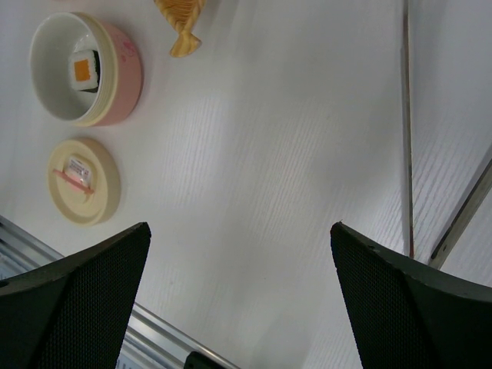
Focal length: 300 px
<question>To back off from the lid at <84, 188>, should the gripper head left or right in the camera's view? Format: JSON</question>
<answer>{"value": "right"}</answer>
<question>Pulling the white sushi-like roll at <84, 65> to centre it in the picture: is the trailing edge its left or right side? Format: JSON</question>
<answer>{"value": "left"}</answer>
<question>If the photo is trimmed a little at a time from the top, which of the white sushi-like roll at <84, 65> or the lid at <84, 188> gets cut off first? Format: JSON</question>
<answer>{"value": "the white sushi-like roll"}</answer>
